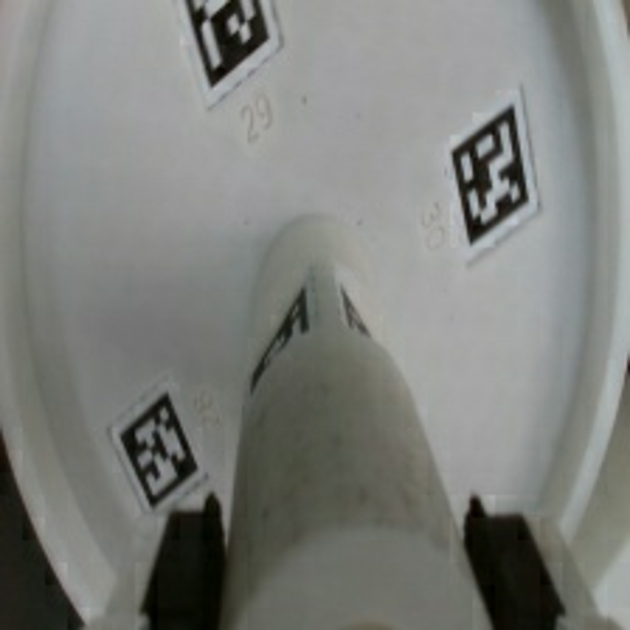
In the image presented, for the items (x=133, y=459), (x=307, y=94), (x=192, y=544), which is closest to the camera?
(x=192, y=544)

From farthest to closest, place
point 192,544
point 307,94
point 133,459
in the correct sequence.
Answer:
point 133,459 → point 307,94 → point 192,544

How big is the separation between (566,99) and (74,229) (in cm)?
17.5

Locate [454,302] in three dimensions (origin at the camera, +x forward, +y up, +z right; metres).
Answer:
(0.170, 0.002, 0.051)

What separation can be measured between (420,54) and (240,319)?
84 millimetres

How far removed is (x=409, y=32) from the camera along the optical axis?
0.149 m

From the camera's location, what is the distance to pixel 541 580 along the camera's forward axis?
0.080 m

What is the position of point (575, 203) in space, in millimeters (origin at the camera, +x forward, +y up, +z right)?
(162, 22, 93)

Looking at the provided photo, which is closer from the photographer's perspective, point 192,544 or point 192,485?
point 192,544

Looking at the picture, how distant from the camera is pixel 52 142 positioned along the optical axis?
15.1 cm

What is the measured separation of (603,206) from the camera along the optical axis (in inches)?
6.30

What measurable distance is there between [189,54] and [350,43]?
53 millimetres

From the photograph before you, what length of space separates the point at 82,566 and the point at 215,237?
0.094 m

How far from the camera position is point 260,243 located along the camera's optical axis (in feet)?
0.535

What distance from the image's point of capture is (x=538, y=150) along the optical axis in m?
0.158

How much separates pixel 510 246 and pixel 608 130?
3.8 cm

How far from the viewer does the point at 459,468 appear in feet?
0.604

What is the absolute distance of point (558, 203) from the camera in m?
0.162

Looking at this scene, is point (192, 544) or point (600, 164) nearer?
point (192, 544)

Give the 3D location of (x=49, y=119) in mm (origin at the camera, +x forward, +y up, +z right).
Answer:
(149, 36, -90)

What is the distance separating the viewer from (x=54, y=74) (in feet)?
0.481

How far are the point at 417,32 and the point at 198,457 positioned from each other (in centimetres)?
12.2

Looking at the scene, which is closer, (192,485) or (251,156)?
(251,156)
